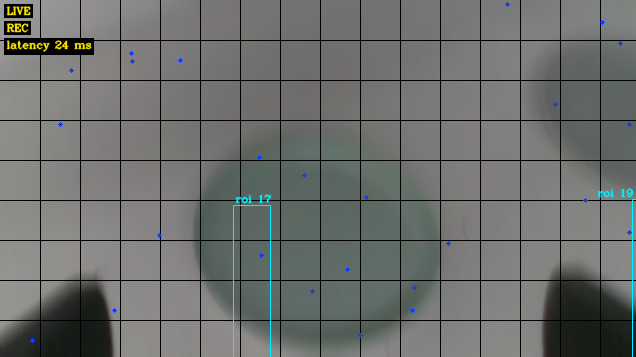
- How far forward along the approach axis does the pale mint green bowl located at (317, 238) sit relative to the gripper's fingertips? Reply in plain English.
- It's 37.6 centimeters.
